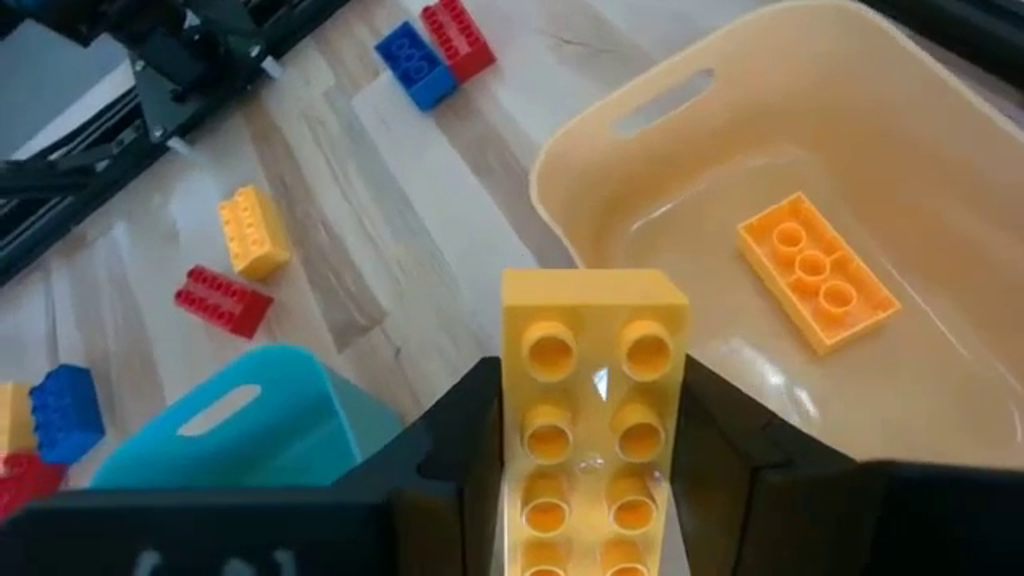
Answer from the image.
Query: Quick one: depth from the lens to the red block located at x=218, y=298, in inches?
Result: Around 13.5 inches.
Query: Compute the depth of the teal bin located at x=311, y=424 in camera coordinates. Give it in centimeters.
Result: Around 28.5 centimeters.
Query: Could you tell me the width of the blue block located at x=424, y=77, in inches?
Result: Around 1.2 inches.
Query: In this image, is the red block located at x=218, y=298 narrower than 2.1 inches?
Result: Yes.
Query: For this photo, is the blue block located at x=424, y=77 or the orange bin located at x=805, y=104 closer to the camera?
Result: The orange bin.
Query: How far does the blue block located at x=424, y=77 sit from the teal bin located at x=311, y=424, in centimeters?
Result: Around 23.2 centimeters.
